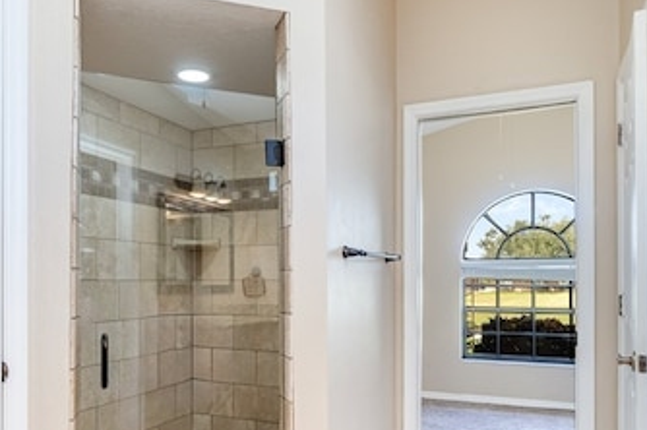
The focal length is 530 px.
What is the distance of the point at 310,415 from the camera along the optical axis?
6.07 ft

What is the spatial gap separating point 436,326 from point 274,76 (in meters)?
4.04

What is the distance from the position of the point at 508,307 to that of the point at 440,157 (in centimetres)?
176

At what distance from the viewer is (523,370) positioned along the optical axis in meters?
5.21

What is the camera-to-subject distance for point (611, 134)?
2521 mm

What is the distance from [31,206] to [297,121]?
3.01 feet

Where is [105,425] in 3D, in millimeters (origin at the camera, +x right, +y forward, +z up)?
(-1061, 2462, -1029)

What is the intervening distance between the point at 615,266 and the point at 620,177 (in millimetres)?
414

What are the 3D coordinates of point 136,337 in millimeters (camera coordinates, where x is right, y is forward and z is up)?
(-997, 2759, -666)

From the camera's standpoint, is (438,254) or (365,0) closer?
(365,0)

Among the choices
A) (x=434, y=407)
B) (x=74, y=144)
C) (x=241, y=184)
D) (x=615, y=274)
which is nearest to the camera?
(x=74, y=144)

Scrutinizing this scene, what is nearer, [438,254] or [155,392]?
[155,392]

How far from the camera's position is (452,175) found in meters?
5.80

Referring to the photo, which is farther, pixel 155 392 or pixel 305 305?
pixel 155 392

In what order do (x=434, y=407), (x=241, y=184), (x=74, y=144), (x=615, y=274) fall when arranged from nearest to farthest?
1. (x=74, y=144)
2. (x=615, y=274)
3. (x=241, y=184)
4. (x=434, y=407)

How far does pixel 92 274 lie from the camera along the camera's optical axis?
2414 mm

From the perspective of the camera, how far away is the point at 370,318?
2.41 metres

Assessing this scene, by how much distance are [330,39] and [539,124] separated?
3932mm

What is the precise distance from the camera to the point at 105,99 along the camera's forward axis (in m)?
2.50

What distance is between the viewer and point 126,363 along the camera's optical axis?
2677 millimetres

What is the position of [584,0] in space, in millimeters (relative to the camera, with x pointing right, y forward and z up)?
(1229, 2656, 987)

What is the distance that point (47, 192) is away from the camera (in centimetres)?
164

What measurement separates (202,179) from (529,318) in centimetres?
388
